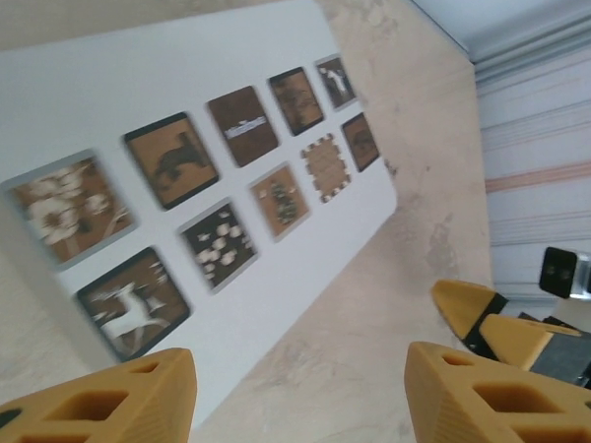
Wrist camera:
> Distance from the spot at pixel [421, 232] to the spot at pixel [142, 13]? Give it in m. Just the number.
0.408
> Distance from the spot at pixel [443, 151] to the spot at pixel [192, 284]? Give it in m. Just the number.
0.519
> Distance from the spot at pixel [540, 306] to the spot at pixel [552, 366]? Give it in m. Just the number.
0.508
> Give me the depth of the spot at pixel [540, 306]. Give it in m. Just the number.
0.684
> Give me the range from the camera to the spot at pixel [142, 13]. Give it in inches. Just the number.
10.8
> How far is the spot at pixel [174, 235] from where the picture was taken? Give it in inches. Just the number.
7.2
